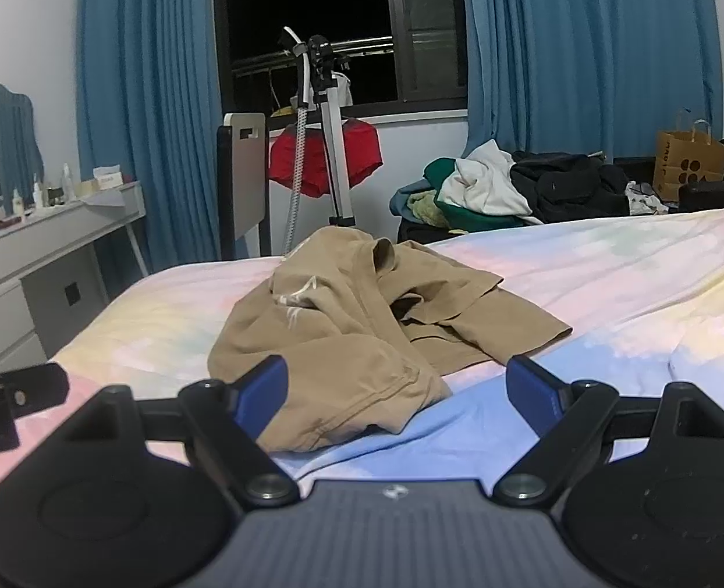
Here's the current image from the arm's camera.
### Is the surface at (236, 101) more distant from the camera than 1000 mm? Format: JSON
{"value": true}

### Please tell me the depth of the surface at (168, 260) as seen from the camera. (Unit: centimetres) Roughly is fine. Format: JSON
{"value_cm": 199}

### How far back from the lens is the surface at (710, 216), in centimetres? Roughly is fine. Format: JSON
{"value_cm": 68}

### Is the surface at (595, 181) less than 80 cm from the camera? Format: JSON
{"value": false}

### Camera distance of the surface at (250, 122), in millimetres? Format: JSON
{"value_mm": 1195}

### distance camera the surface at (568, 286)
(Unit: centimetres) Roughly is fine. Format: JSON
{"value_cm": 53}

